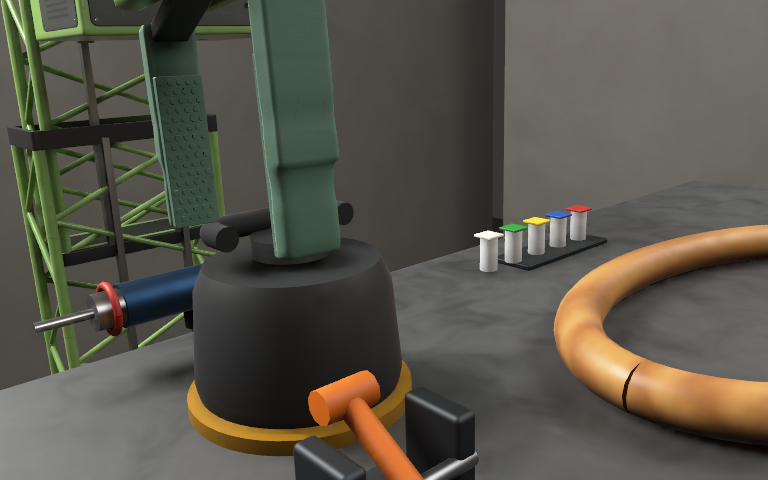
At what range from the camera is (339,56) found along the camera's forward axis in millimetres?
2689

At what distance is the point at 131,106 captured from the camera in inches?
86.44

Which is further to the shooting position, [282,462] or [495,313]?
[495,313]

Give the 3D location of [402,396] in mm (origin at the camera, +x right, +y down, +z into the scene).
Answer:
(12, 101, 445)

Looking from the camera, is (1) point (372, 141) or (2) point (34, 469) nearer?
(2) point (34, 469)

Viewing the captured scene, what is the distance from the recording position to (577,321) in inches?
19.36

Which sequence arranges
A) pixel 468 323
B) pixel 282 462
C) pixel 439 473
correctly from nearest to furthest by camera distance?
pixel 439 473
pixel 282 462
pixel 468 323

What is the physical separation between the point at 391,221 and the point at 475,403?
2.58m

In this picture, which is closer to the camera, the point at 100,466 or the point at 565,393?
the point at 100,466

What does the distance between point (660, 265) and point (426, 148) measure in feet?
8.13

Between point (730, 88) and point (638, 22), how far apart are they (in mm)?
403

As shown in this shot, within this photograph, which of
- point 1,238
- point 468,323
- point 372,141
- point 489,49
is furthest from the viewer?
point 489,49

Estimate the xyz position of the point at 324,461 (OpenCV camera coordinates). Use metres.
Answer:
(-0.022, 0.084, 0.259)

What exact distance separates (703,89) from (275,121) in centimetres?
238.5

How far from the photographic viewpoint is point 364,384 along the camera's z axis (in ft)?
0.99

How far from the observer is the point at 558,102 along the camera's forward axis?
8.932 feet

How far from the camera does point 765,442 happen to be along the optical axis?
15.18 inches

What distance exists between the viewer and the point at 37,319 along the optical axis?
6.961 feet

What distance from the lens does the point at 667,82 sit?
2374mm

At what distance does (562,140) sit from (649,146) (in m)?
0.37

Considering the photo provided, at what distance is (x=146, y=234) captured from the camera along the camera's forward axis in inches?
47.57

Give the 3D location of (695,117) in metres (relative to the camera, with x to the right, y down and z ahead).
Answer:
(1.055, -0.415, 2.325)

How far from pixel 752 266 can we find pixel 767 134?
1.71 meters
